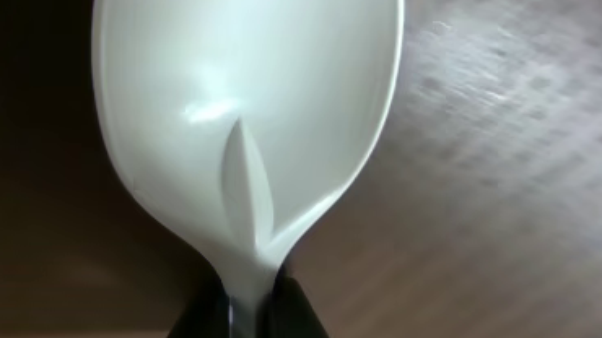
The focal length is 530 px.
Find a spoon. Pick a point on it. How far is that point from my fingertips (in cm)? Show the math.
Where the fingertips would meet: pixel (236, 306), depth ≈ 9.5 cm
Spoon: pixel (249, 12), depth ≈ 7.0 cm
Ahead = object depth - fingertip depth = 7.0 - 9.5 = -2.5 cm
Right of the fingertips ≈ 0.2 cm
Down from the fingertips ≈ -4.8 cm
Distance = sqrt(ahead^2 + right^2 + down^2) = sqrt((-2.5)^2 + 0.2^2 + (-4.8)^2) = 5.4 cm
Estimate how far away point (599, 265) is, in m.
0.102
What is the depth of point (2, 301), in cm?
9.1
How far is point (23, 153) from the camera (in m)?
0.077
